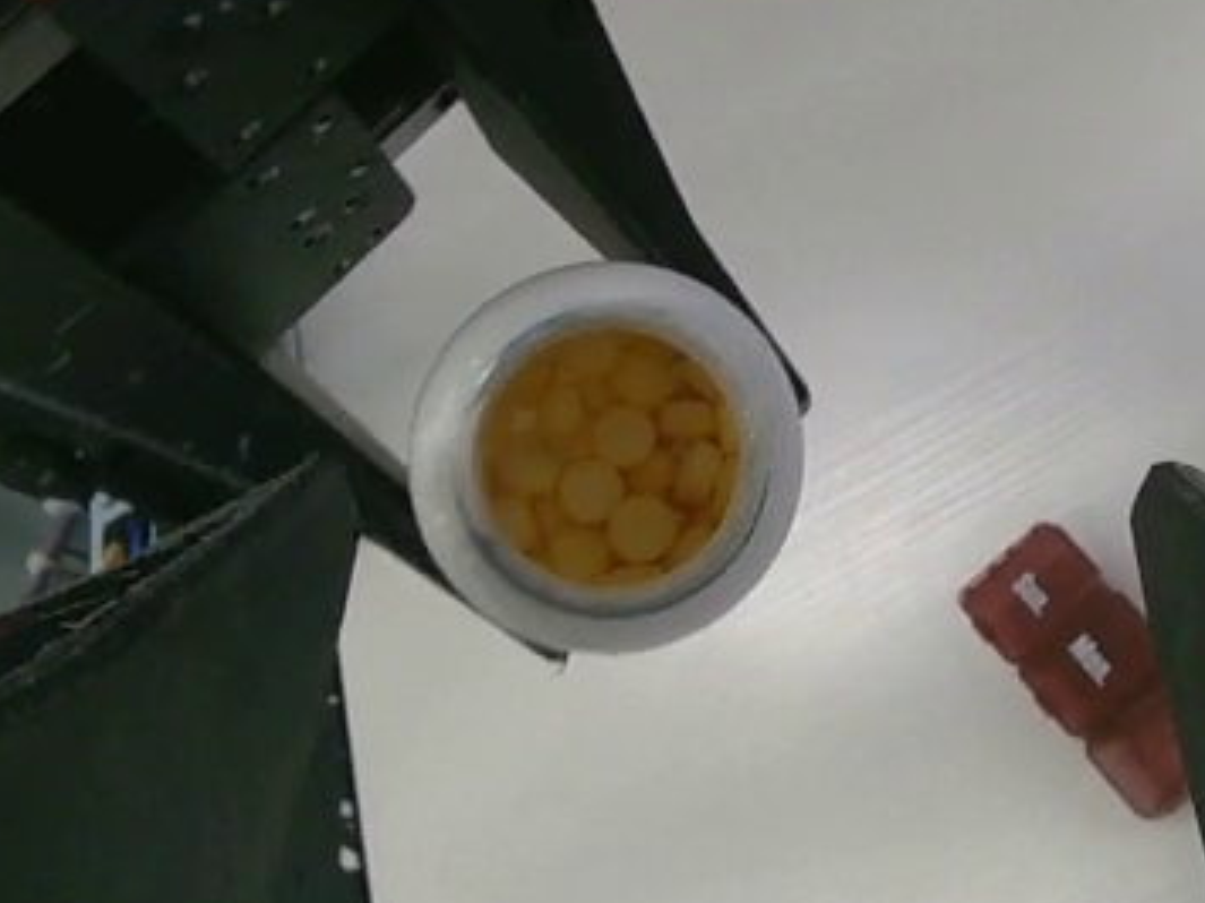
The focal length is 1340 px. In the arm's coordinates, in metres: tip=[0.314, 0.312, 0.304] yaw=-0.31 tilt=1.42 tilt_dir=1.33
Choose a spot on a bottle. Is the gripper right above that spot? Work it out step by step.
Bottle: at (612, 422)
Where the gripper would land: (759, 505)
Offset right in the image: about -0.017 m
Offset up in the image: about 0.010 m
Image right, in the arm's axes = (cos(yaw), sin(yaw)) = (cos(-0.31), sin(-0.31)) = (0.952, -0.305)
Image up, in the arm's axes = (-sin(yaw), cos(yaw)) = (0.305, 0.952)
Move = offset right * image right + offset up * image up = -0.017 * (0.952, -0.305) + 0.010 * (0.305, 0.952) = (-0.013, 0.015) m
Target = tip + move = (0.314, 0.312) + (-0.013, 0.015) = (0.301, 0.327) m
Length of the move = sqrt((-0.013)^2 + 0.015^2) = 0.01985 m
Lined up (within 0.02 m)? 0.01985 < 0.02, so yes
